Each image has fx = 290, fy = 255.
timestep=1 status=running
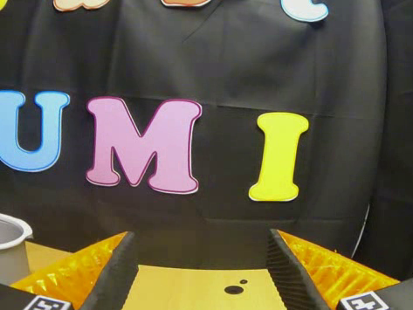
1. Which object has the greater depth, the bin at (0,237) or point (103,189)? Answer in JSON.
{"value": "point (103,189)"}
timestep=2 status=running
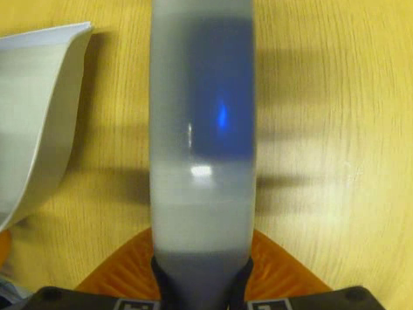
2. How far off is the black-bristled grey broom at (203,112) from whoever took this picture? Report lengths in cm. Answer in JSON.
{"value_cm": 8.5}
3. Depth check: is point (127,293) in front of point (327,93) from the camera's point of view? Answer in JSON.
{"value": true}
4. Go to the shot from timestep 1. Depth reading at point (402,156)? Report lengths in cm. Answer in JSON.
{"value_cm": 72.3}
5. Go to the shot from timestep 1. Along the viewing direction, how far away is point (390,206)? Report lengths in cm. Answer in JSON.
{"value_cm": 76.0}
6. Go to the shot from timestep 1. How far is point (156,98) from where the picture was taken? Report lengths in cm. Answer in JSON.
{"value_cm": 76.4}
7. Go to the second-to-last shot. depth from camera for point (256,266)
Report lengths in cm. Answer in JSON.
{"value_cm": 87.7}
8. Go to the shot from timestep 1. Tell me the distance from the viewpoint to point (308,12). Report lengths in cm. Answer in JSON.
{"value_cm": 73.9}
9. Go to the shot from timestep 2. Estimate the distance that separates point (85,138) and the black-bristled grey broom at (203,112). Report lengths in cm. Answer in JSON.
{"value_cm": 13.8}
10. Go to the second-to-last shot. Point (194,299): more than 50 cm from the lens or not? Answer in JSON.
{"value": true}
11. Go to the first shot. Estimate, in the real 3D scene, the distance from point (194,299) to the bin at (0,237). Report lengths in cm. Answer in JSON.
{"value_cm": 52.1}
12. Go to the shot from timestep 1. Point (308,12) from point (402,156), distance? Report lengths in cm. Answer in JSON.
{"value_cm": 60.0}
